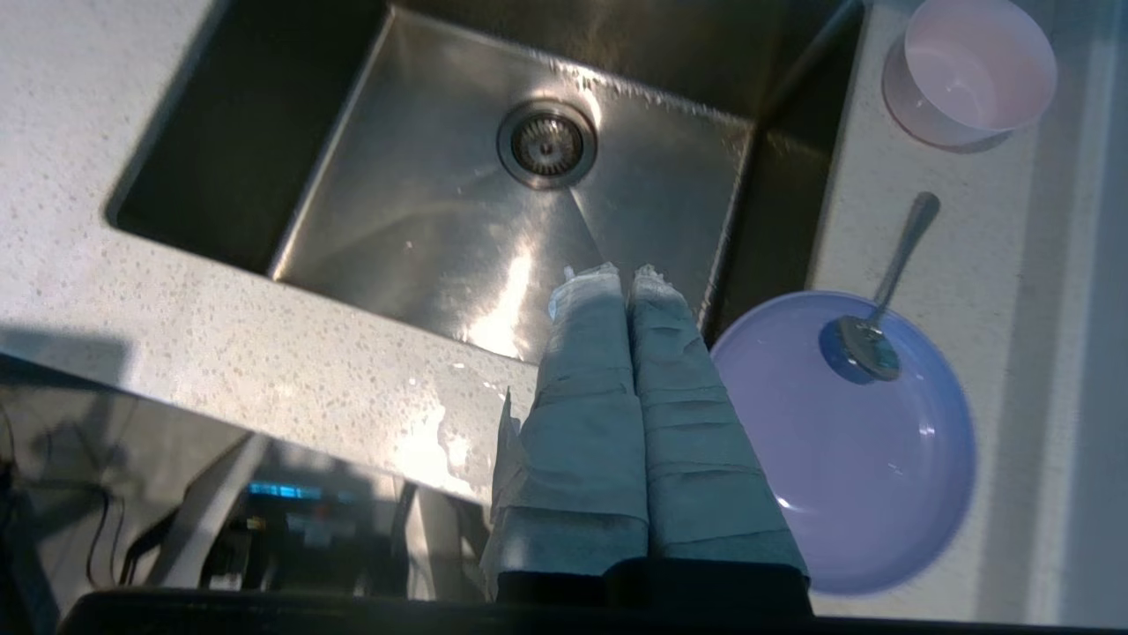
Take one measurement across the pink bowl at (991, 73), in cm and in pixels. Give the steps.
Physical span ≈ 12.5 cm
Edges: (884, 73), (1056, 73)
Span in the image = 1056 - 884 = 172 px
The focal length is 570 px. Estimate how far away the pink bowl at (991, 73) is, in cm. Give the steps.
Depth = focal length × physical span / span in the image = 570 × 12.5 / 172 = 41.4 cm
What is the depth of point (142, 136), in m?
0.41
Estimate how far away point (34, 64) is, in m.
0.41
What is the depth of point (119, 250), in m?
0.39
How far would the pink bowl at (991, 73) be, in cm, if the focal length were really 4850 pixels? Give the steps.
Depth = focal length × physical span / span in the image = 4850 × 12.5 / 172 = 352.5 cm
